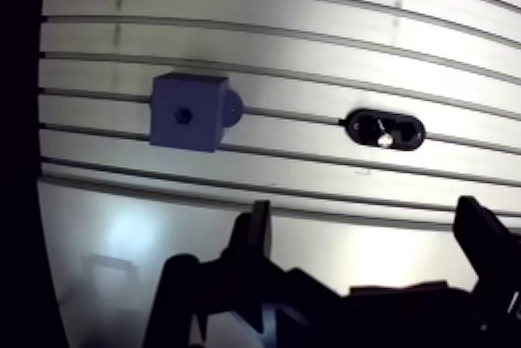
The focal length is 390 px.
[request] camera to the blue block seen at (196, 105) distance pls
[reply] Approx. 15.4 in.
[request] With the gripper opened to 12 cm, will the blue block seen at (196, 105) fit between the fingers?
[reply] Yes.
